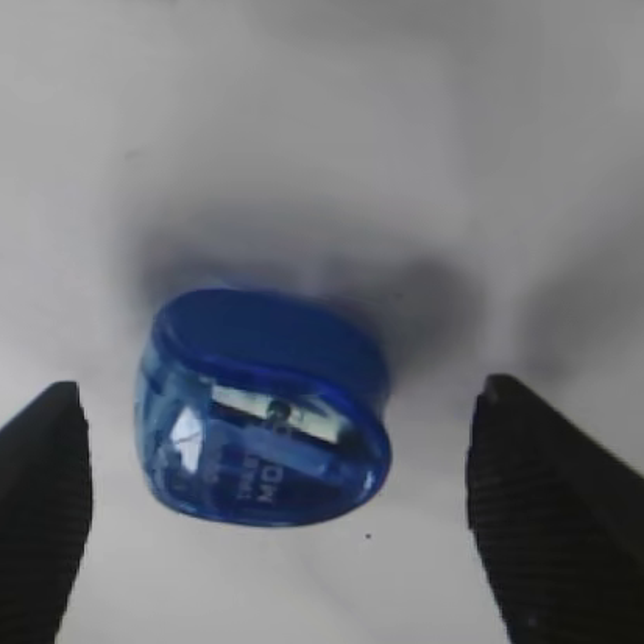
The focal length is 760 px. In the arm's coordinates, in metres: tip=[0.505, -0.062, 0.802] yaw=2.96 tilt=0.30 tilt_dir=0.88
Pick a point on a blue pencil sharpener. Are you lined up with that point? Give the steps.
Blue pencil sharpener: at (264, 390)
Going straight down, the gripper lands at: (274, 400)
Offset right in the picture ≈ -0.001 m
Offset up in the picture ≈ 0.008 m
Picture right, in the arm's axes = (cos(yaw), sin(yaw)) = (cos(2.96), sin(2.96)) = (-0.984, 0.181)
Picture up, in the arm's axes = (-sin(yaw), cos(yaw)) = (-0.181, -0.984)
Move = offset right × picture right + offset up × picture up = -0.001 × (-0.984, 0.181) + 0.008 × (-0.181, -0.984) = (0.000, -0.008) m
New position = tip + move = (0.505, -0.062) + (0.000, -0.008) = (0.505, -0.070) m
Distance to move = √(0.000² + (-0.008)²) = 0.008 m
Lined up (within 0.02 m)? 0.008 < 0.02, so yes
